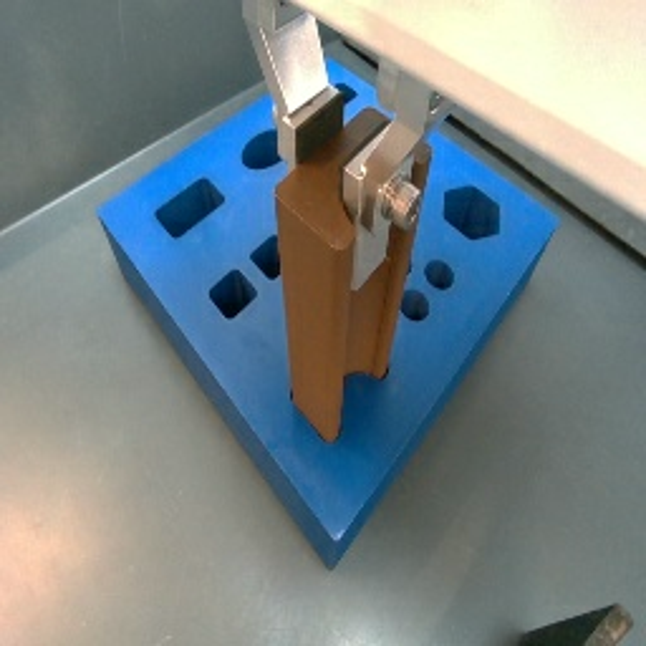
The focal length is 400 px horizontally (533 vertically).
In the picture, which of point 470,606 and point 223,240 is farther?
point 223,240

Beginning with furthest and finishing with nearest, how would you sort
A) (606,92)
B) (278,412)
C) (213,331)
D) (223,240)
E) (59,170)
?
1. (59,170)
2. (223,240)
3. (213,331)
4. (278,412)
5. (606,92)

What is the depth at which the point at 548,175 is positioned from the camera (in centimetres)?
35.5

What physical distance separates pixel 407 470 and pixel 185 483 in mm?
135

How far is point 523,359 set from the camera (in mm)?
280

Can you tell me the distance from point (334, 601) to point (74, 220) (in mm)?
307

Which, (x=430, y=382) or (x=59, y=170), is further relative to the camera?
(x=59, y=170)

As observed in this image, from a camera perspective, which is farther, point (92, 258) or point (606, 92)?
point (92, 258)

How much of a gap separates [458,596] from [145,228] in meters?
0.25

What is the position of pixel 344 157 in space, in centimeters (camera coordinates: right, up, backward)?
(0.9, 3.9, -12.5)

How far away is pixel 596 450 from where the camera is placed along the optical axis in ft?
0.82

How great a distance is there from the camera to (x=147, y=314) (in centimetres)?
29.2

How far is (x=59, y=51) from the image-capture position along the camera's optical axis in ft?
1.03

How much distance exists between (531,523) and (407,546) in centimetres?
7.5

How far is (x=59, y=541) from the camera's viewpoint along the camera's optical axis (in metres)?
0.22

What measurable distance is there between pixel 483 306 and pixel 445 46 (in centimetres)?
18.5

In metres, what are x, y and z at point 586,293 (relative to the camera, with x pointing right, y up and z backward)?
(0.214, 0.017, -0.309)

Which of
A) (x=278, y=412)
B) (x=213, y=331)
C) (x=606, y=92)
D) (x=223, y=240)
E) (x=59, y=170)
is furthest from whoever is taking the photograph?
(x=59, y=170)

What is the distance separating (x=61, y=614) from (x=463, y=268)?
0.27m

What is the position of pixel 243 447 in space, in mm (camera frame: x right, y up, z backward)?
(-45, -58, -243)

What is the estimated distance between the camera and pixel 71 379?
26.6 cm

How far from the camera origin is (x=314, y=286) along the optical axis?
0.425ft

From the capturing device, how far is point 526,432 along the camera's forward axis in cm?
25.5
